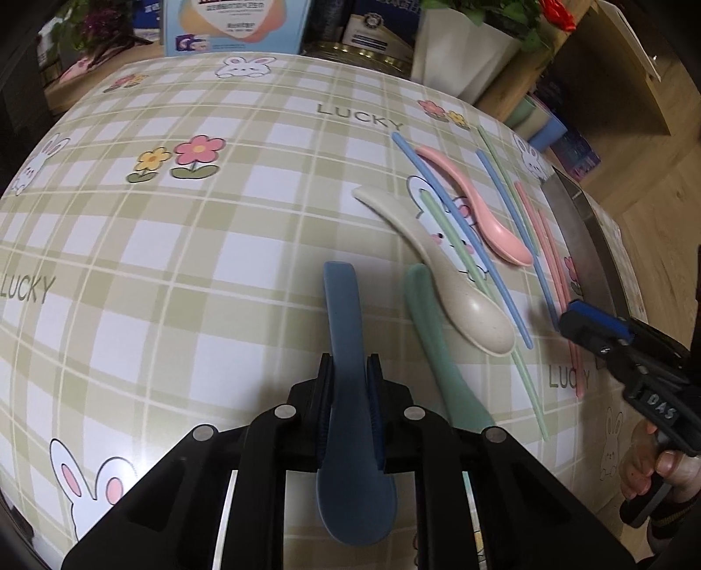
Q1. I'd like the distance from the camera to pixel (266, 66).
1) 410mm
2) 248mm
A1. 2

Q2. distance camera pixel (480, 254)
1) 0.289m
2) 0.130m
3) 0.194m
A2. 3

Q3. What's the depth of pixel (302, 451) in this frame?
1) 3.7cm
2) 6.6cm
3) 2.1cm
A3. 2

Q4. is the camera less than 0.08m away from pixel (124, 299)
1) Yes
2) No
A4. 2

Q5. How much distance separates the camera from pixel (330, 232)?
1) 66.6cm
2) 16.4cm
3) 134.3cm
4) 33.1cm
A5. 2

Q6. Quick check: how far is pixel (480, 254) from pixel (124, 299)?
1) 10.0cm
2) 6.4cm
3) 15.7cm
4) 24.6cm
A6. 4

